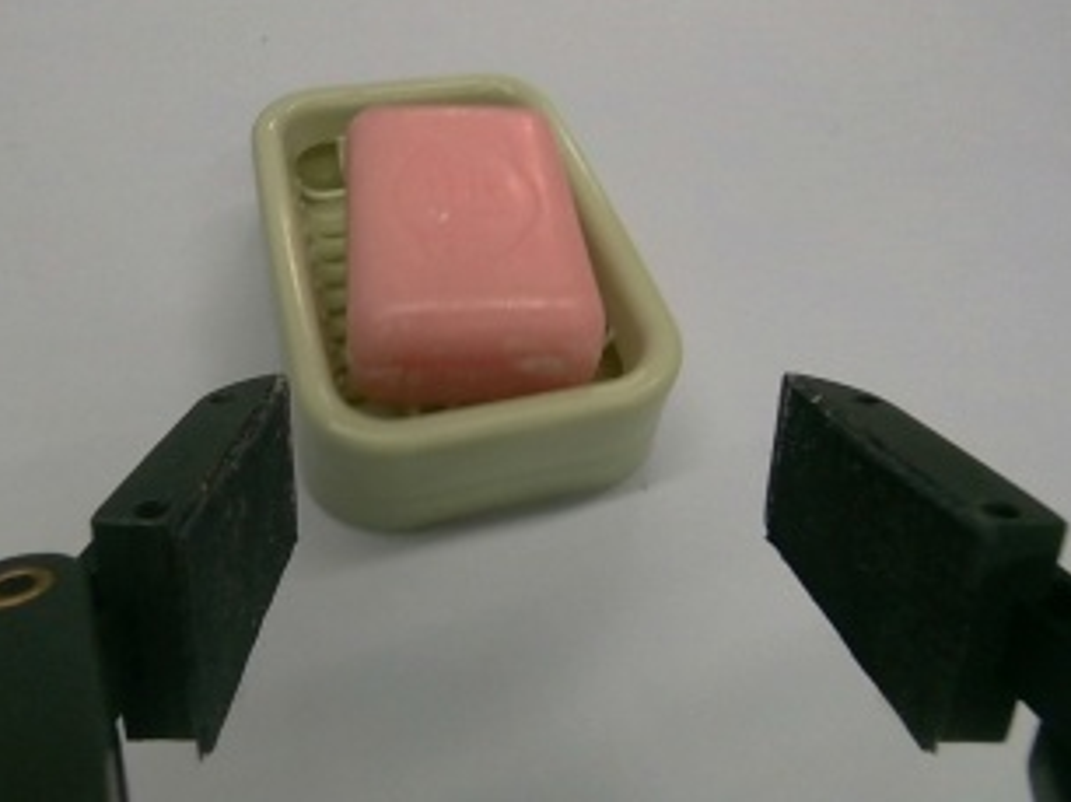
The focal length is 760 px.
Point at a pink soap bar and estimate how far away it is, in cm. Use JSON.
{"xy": [474, 299], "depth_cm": 15.7}
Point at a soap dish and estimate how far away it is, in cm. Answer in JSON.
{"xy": [404, 467], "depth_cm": 15.5}
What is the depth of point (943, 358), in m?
0.21
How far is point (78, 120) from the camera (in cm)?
25.2
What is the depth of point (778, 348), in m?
0.21
